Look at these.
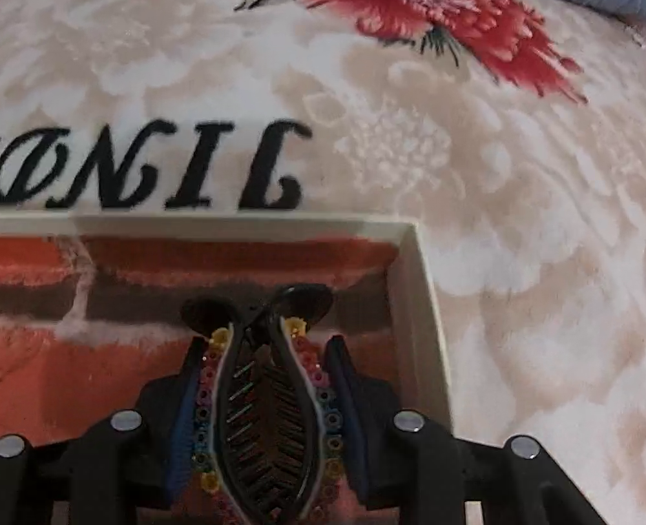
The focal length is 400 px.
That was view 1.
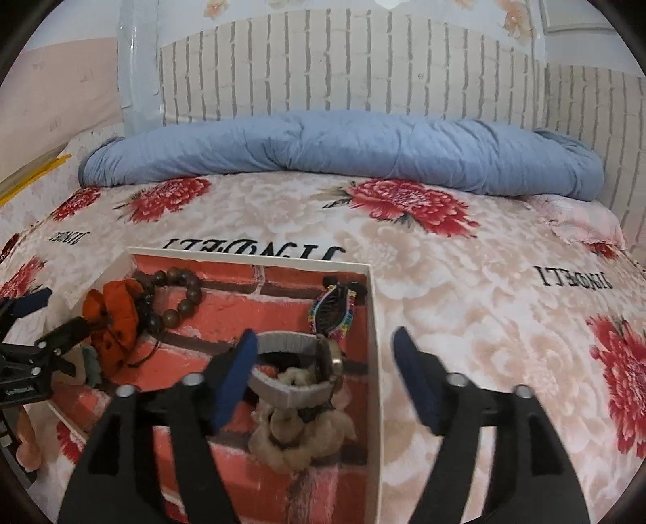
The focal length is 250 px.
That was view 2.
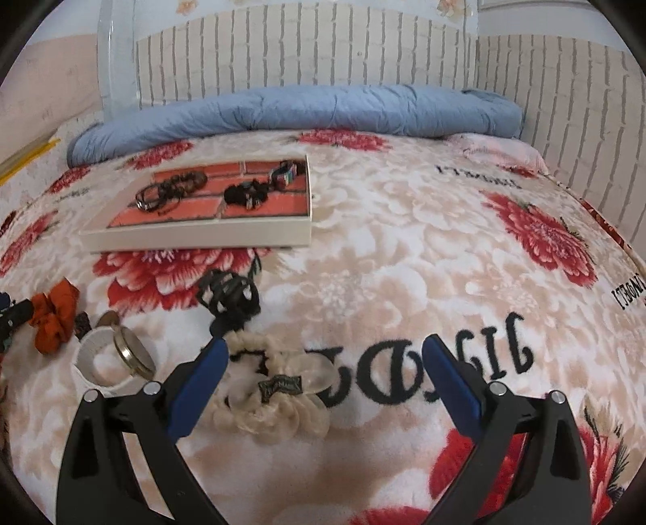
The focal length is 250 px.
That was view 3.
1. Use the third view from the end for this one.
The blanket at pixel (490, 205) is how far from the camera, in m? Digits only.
0.168
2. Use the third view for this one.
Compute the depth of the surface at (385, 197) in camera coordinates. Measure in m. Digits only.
0.344
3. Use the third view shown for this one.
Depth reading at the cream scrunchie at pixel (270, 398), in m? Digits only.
0.121
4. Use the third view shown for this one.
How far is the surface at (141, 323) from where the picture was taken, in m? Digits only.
0.173
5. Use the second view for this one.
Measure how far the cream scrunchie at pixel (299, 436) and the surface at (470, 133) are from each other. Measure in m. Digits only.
0.745
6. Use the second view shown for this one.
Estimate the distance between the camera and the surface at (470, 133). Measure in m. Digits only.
0.530
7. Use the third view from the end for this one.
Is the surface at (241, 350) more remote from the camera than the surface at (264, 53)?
no
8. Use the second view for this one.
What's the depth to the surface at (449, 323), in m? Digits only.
0.217
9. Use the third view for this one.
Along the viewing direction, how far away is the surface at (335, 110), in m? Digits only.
0.688
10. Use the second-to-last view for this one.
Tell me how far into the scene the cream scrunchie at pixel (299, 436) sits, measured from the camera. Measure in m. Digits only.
0.130
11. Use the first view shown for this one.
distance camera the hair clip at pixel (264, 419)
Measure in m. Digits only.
0.100
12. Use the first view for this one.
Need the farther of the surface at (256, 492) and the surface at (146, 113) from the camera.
surface at (146, 113)
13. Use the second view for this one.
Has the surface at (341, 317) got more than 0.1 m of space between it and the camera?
yes
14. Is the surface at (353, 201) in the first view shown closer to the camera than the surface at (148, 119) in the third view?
yes
